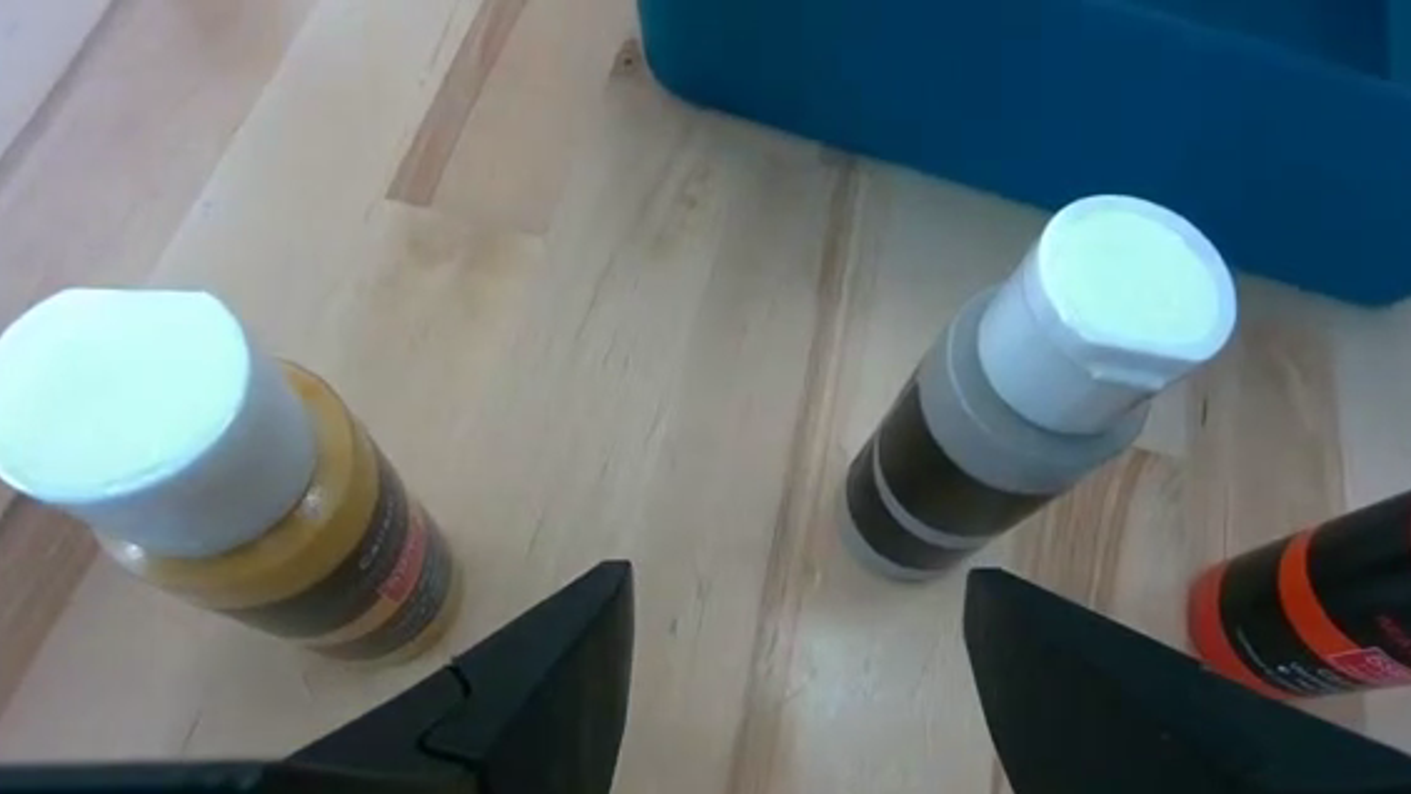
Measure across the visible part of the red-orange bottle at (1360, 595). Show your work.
True size ≈ 3.4 cm
Opposite edges: (1349, 512), (1373, 688)
Size in pixels = √((1373 - 1349)² + (688 - 512)²) = 178 px
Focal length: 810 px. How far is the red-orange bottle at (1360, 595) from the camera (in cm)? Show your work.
Depth = focal length · true size / size in pixels = 810 · 3.4 / 178 = 15.5 cm
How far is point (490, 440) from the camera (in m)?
0.191
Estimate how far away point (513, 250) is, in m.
0.210
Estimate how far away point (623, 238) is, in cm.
21.5
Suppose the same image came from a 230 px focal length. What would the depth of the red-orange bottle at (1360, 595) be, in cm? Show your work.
Depth = focal length · true size / size in pixels = 230 · 3.4 / 178 = 4.4 cm
